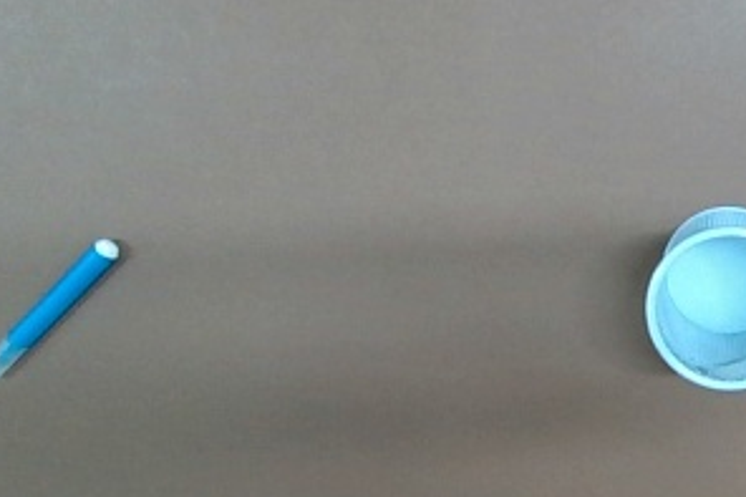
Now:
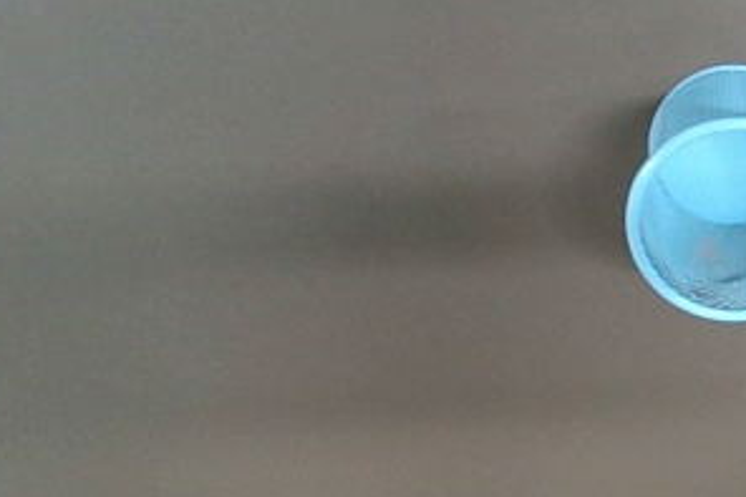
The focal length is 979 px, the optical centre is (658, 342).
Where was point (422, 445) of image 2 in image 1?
out of view
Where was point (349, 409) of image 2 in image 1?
[399, 495]
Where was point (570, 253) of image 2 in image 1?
[596, 357]
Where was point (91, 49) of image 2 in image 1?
[232, 188]
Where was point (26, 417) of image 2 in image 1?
out of view
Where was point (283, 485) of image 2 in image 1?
out of view
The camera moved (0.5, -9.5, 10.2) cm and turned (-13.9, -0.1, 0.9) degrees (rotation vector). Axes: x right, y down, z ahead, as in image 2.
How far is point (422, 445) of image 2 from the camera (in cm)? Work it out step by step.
In image 1: out of view, so can't triangulate
Depth by eye ~ 57.8 cm
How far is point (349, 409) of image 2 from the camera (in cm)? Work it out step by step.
In image 1: (399, 495)
Lens distortion: small
With the camera's turn undone = (399, 495) rotated by (13.9, 0.1, -0.9) degrees = (404, 260)
Disparity in y = 260 - 409 = -149 px
Pixels from centre = 260 - 342 = -82 px
Depth = (focal length * move down - pixels from centre * move ahead) / disparity = (979 * (-9.5) - (-82) * 10.2) / (-149) = (-9300.5 - (-836.4)) / (-149) = -8464.1 / (-149) = 56.8 cm
